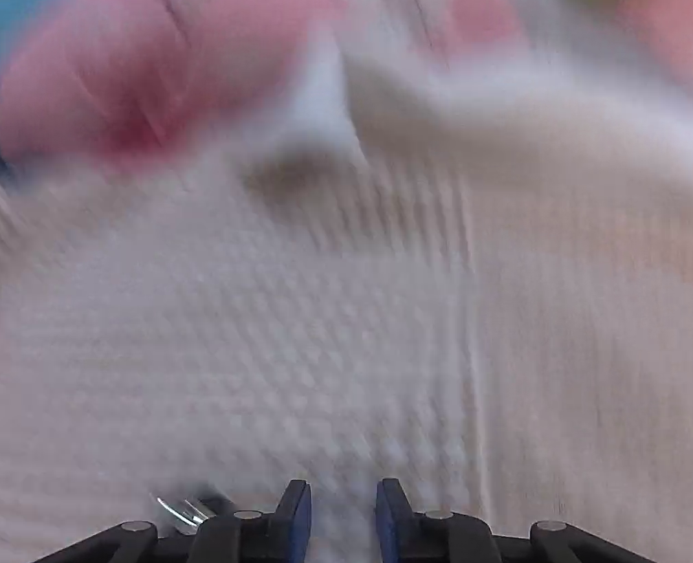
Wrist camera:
what is distance of the surface at column 323, row 260 to the camera
A rough figure will do. around 0.24 m
i need the depth for the surface at column 60, row 289
A rough figure will do. around 0.24 m
Is the distance from the camera to the surface at column 290, row 124 greater than the distance to the surface at column 654, row 454? Reply YES or NO. YES
How far away from the viewer does the surface at column 623, row 30 sit? A rough figure will do. around 0.29 m
Does the gap between the lens and the surface at column 678, row 229 exceed 0.4 m? Reply YES or NO. NO
